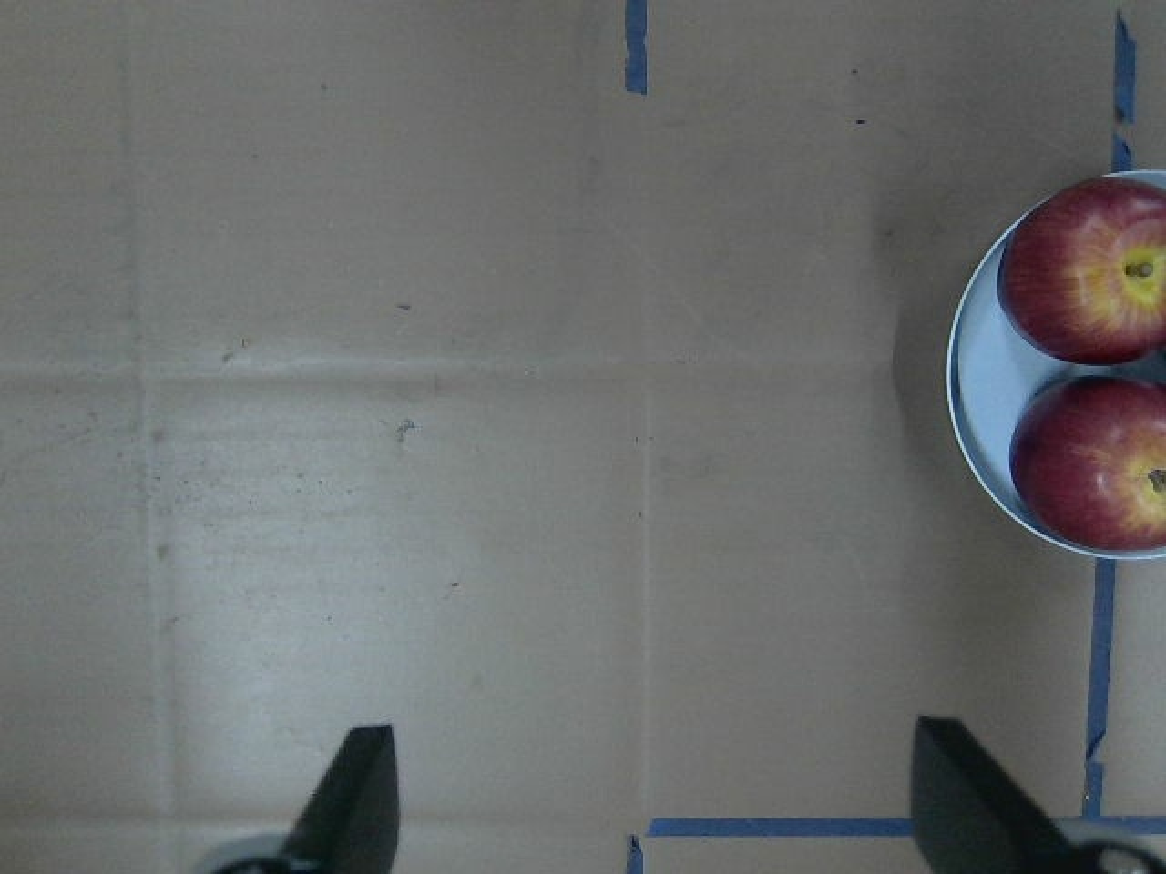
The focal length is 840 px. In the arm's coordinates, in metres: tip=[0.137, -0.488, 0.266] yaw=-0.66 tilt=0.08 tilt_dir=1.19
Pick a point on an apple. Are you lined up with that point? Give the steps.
Apple: at (1083, 264)
Where the gripper would land: (625, 542)
Error right in the image ≈ 0.187 m
Error up in the image ≈ 0.121 m
Image right, in the arm's axes = (cos(yaw), sin(yaw)) = (cos(-0.66), sin(-0.66)) = (0.790, -0.613)
Image up, in the arm's axes = (-sin(yaw), cos(yaw)) = (0.613, 0.790)
Move = error right · image right + error up · image up = 0.187 · (0.790, -0.613) + 0.121 · (0.613, 0.790) = (0.222, -0.019) m
New position = tip + move = (0.137, -0.488) + (0.222, -0.019) = (0.359, -0.507) m
Distance to move = √(0.222² + (-0.019)²) = 0.223 m
Lined up (within 0.02 m)? 0.223 ≥ 0.02, so no
